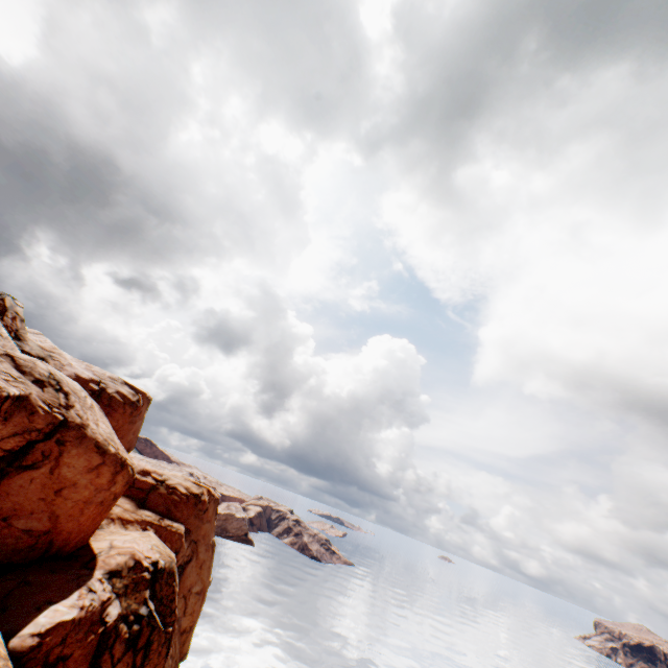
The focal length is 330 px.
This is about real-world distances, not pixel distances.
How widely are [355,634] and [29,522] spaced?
74535mm

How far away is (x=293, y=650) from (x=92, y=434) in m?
54.4

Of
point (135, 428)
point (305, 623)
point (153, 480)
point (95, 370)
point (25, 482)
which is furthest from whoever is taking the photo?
point (305, 623)

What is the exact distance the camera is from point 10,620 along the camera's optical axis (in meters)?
19.1

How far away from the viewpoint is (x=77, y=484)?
85.7 feet

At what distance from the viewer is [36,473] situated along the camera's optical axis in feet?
79.2

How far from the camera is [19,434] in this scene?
22859 mm

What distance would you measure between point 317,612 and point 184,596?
4744 cm

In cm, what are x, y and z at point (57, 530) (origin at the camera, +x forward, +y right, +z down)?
(2491, -2059, 1467)

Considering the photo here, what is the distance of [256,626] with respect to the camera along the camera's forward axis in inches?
2323

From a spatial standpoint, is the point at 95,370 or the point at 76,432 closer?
the point at 76,432

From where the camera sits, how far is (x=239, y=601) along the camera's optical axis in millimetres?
66438

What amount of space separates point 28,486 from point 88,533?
696 cm

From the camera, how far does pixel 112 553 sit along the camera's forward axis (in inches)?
1047

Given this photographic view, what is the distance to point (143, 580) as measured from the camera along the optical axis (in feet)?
85.0

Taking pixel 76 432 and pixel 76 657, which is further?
pixel 76 432

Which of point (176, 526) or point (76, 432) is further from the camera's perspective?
point (176, 526)

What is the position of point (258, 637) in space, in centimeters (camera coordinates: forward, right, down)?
(5581, -1265, 5067)

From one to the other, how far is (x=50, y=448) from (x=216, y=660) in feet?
139

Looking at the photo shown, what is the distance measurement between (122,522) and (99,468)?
14437 mm

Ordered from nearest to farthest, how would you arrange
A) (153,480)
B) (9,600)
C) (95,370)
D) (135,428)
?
(9,600) → (95,370) → (135,428) → (153,480)

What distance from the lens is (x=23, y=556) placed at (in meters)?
23.6

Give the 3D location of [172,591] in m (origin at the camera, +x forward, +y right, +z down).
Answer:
(28.97, -13.99, 22.31)
